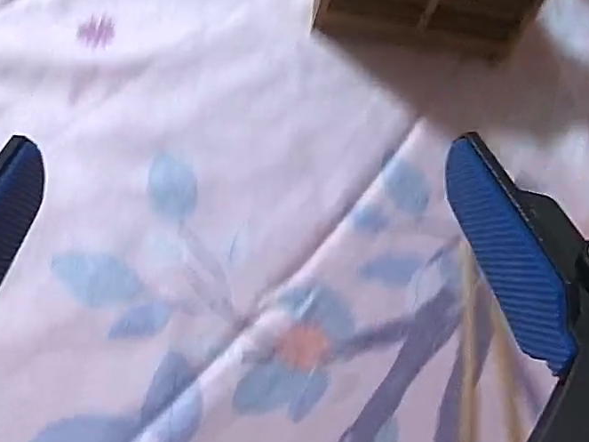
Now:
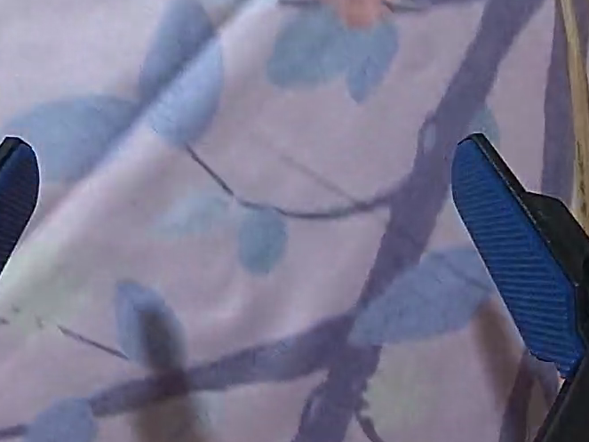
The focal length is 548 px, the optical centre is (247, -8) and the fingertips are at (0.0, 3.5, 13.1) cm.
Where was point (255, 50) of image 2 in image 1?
[224, 390]
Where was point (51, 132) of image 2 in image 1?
[79, 434]
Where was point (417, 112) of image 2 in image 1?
[339, 427]
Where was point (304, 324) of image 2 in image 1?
out of view
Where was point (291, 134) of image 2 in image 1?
out of view
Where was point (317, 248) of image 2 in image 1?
out of view
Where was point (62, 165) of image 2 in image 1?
out of view
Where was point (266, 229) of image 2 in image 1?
out of view
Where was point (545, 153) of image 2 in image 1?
out of view
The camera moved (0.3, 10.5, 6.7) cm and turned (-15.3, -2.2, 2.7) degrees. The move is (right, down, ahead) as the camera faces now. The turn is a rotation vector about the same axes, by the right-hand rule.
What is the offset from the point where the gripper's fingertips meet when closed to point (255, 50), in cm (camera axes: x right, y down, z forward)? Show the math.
Same point in image 1: (224, 390)
Lens distortion: too large to triangulate
Estimated depth ≈ 18.1 cm
Right of the camera = (x − centre x) × depth ÷ focal length = (255 − 247) × 18.1 ÷ 548 = 0.3 cm
Down from the camera = (y − centre y) × depth ÷ focal length = (50 − (-8)) × 18.1 ÷ 548 = 1.9 cm
From the fingertips = (right, down, depth) − fingertips = (0.3, 1.9, 18.1) − (0.0, 3.5, 13.1) = (0.3, -1.6, 5.0) cm
Between the fingers? no
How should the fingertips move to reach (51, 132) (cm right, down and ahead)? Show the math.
Same point in image 1: (79, 434)
Lens distortion: too large to triangulate
Estimated depth ≈ 16.3 cm
Right of the camera ≈ -6.3 cm
Down from the camera ≈ 4.5 cm
From the fingertips = (right, down, depth) − fingertips = (-6.3, 4.5, 16.3) − (0.0, 3.5, 13.1) = (-6.3, 1.0, 3.2) cm
Between the fingers? no
